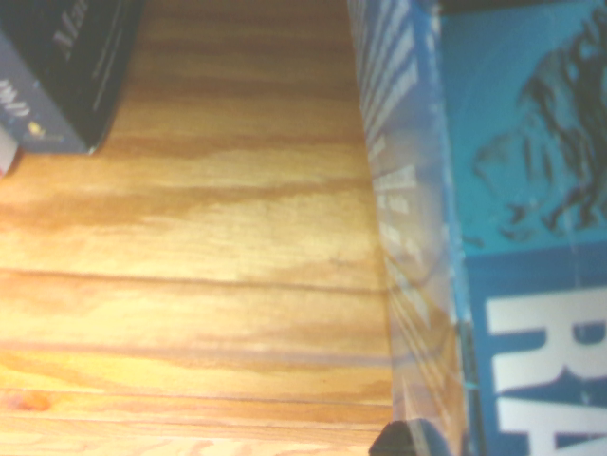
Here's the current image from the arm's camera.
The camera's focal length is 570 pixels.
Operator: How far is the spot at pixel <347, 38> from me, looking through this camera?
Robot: about 203 millimetres
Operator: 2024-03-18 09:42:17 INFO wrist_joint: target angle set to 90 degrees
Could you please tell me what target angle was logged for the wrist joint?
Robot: 90 degrees
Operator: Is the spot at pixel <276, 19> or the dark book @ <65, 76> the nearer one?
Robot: the dark book @ <65, 76>
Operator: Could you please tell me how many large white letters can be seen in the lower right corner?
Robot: Two large white letters can be seen there.
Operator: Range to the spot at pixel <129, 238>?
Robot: about 171 millimetres
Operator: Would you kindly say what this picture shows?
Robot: It shows a blurry close view of a wooden surface with a blue printed box-like object on the right and a dark item with lettering in the upper left.
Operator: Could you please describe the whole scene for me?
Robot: A wooden surface with visible grain fills much of the view. On the right is a blue, box-like object with worn edges, bold white lettering and a dark printed illustration. In the upper left corner is part of a dark item with pale lettering, and a small dark shape pokes in at the bottom edge.
